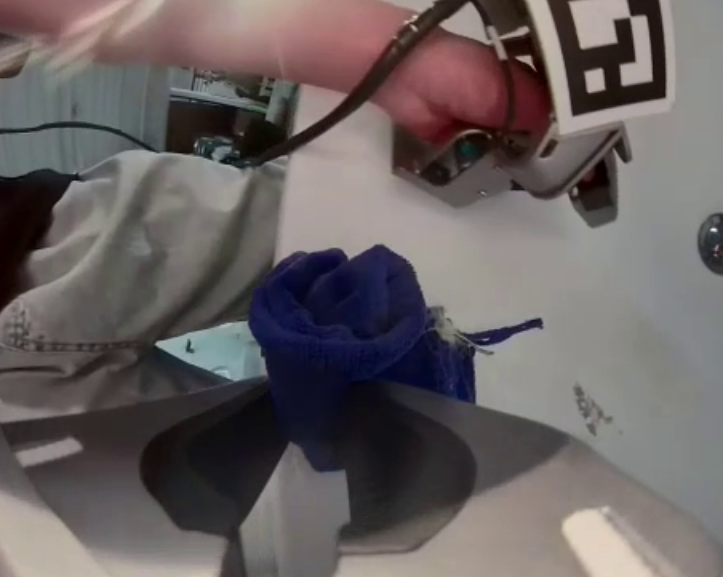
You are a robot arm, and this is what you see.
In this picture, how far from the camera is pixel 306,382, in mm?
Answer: ~64 millimetres.
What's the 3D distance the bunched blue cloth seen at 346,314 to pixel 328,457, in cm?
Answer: ~6.5 centimetres.
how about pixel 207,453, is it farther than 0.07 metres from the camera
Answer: No.
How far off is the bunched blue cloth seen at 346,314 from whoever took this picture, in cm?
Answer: ~7.1 centimetres.
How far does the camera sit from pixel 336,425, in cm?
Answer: ~7.7 centimetres.
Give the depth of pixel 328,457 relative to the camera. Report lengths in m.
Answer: ~0.089 metres.
